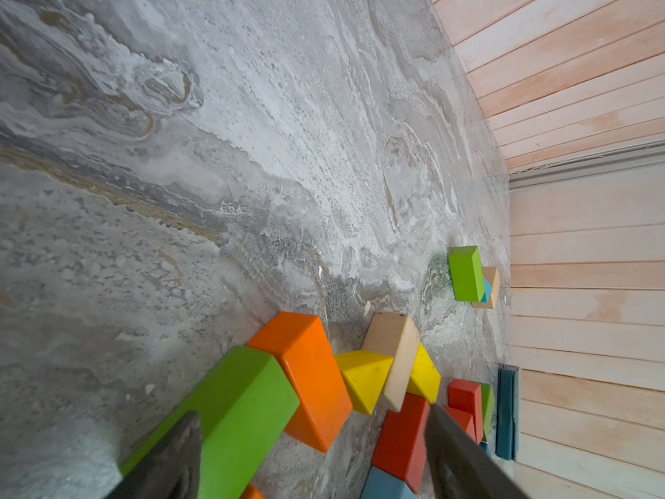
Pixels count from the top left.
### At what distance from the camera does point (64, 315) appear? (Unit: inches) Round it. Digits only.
4

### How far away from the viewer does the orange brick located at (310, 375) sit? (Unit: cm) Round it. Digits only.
14

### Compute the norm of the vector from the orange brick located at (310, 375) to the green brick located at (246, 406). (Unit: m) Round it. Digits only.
0.03

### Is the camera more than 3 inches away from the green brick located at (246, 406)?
Yes.

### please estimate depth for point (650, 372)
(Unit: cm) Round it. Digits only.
62

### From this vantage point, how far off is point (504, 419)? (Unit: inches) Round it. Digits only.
21

